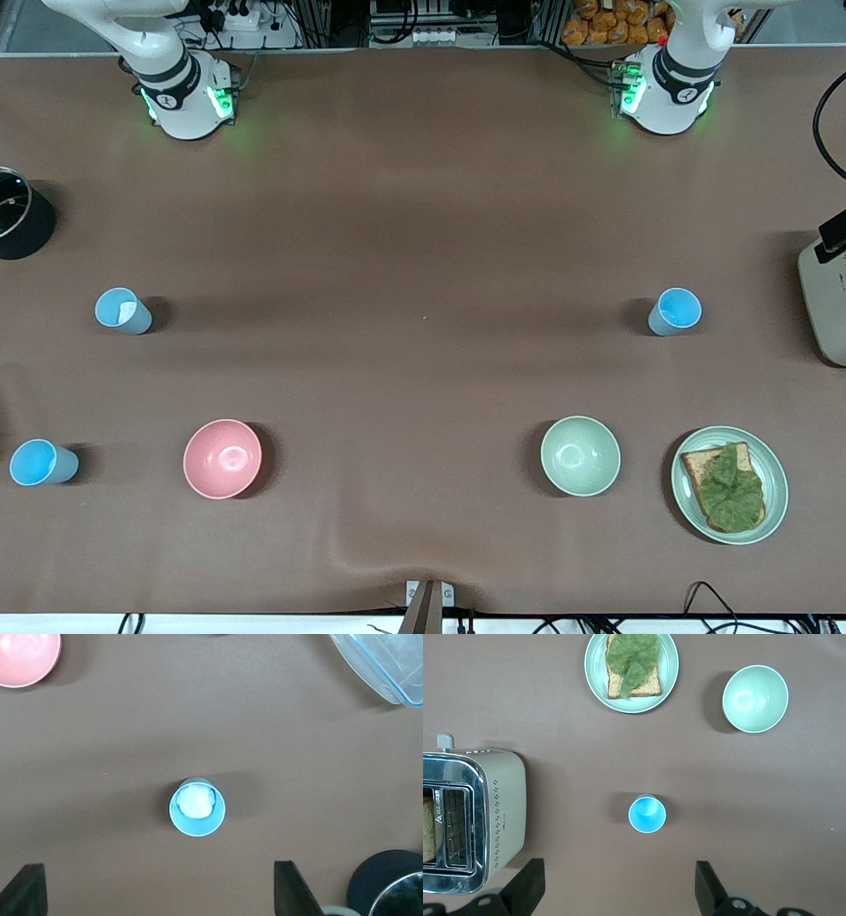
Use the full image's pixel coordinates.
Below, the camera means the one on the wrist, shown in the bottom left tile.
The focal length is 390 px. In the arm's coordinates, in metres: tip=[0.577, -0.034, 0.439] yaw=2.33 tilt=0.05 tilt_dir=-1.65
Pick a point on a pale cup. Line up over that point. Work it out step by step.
Pale cup: pixel (199, 807)
Where the gripper would land: (187, 742)
Error right in the picture ~ 0.016 m
Error up in the picture ~ -0.094 m
Picture right, in the arm's axes = (cos(yaw), sin(yaw)) = (cos(2.33), sin(2.33)) = (-0.688, 0.725)
Picture up, in the arm's axes = (-sin(yaw), cos(yaw)) = (-0.725, -0.688)
Move = error right * picture right + error up * picture up = 0.016 * (-0.688, 0.725) + (-0.094) * (-0.725, -0.688) = (0.057, 0.076) m
New position = tip + move = (0.577, -0.034) + (0.057, 0.076) = (0.634, 0.042) m
Length of the move = sqrt(0.057**2 + 0.076**2) = 0.095 m
Already lined up (within 0.02 m)? 0.095 >= 0.02, so no
